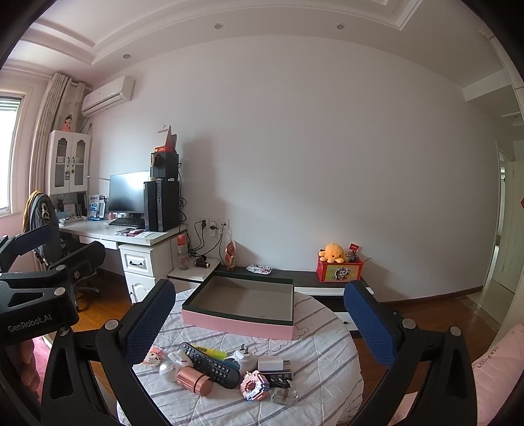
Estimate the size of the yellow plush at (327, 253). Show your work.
Real span ≈ 18.9 cm
Edge pixels: (318, 253), (344, 253)
Apparent span = 344 - 318 = 26 px
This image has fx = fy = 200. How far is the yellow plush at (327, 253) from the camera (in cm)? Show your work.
Distance = focal length * real span / apparent span = 200 * 18.9 / 26 = 145.4 cm
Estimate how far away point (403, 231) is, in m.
1.453
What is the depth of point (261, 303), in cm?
58.5
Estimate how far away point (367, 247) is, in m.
1.517
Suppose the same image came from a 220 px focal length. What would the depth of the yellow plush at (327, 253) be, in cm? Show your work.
Distance = focal length * real span / apparent span = 220 * 18.9 / 26 = 159.9 cm
